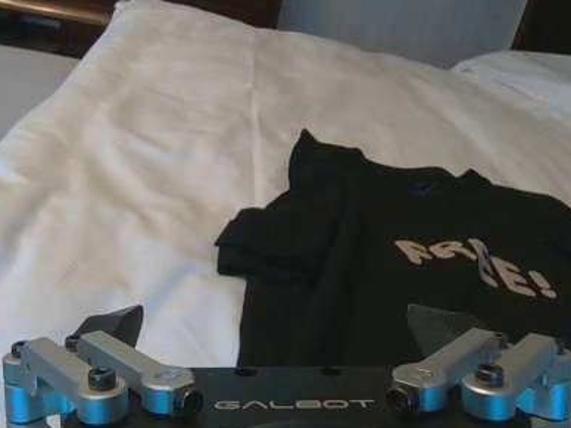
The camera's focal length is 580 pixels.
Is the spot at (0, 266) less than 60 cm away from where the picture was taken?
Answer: yes
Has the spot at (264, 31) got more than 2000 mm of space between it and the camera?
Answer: no
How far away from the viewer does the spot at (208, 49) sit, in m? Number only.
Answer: 1.167
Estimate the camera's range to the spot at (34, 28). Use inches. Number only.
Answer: 112.9
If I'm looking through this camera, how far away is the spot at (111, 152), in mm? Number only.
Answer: 628
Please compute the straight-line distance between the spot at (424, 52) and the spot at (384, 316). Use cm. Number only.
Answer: 356.8
